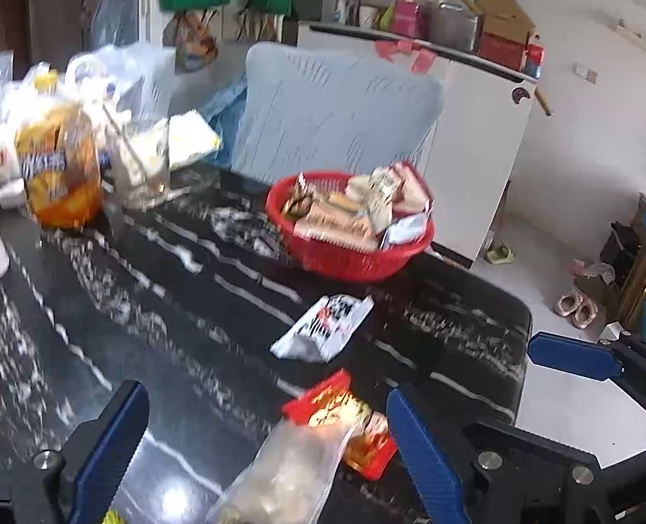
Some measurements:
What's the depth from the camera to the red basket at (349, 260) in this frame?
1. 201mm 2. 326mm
2
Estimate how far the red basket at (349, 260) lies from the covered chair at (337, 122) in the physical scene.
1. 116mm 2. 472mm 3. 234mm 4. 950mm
2
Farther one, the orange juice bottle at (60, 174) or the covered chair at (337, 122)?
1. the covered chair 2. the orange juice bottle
1
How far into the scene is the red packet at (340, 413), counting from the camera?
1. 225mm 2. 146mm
1
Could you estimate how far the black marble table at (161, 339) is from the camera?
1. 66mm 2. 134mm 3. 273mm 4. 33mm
3
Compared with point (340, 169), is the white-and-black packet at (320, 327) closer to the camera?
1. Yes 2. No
1
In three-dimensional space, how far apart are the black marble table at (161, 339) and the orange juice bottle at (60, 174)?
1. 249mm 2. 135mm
1
